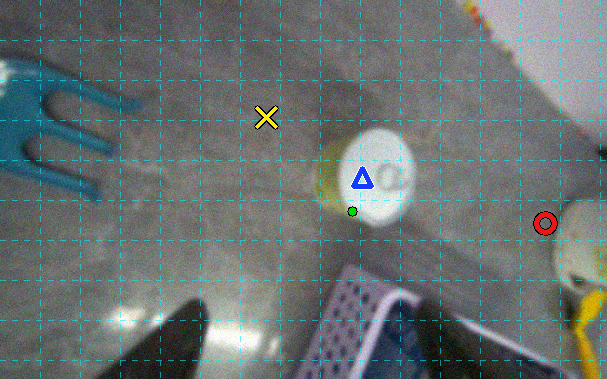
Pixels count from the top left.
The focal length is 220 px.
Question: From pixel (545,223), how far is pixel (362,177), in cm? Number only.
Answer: 42.4

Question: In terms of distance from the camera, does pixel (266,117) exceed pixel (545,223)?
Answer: no

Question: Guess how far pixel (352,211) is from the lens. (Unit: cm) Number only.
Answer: 17.7

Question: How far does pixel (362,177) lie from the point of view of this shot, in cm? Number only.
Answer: 17.8

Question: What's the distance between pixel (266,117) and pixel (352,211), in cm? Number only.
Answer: 11.5

